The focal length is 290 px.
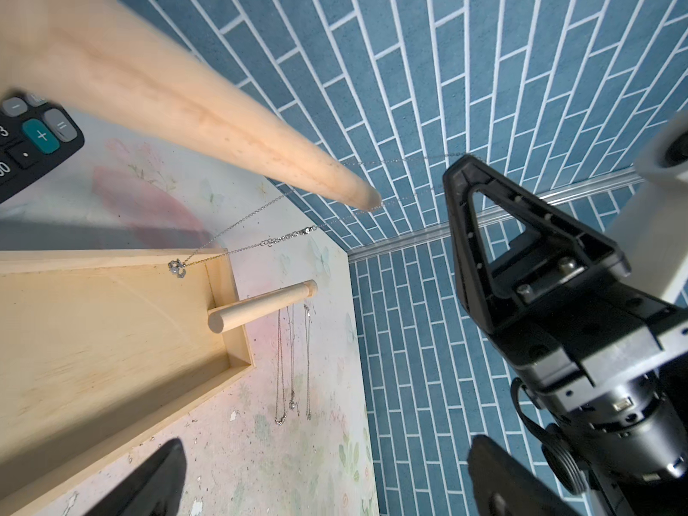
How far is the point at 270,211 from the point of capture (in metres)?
0.56

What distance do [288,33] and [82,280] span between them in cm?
34.3

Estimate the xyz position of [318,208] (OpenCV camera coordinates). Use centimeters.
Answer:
(-6.8, -11.3, 74.0)

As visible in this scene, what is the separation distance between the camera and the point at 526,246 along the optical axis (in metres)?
0.17

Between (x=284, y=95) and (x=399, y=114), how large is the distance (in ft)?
0.65

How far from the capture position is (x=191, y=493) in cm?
27.8

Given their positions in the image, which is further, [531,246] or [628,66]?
[628,66]

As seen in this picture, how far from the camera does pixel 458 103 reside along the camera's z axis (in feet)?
1.69

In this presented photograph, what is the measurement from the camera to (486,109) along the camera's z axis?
0.53 m

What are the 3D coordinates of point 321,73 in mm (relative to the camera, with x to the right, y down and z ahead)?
(-34, -244, 426)

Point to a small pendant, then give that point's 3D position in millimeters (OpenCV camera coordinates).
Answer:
[176, 267], at (-191, 11, 318)

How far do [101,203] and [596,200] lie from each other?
1005 mm

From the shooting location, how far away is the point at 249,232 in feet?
1.56

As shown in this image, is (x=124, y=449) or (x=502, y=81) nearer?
(x=124, y=449)

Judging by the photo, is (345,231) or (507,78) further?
(345,231)

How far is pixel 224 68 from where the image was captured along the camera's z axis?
0.39 m

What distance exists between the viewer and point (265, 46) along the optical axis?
37.8cm

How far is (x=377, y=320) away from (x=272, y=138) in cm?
86.0
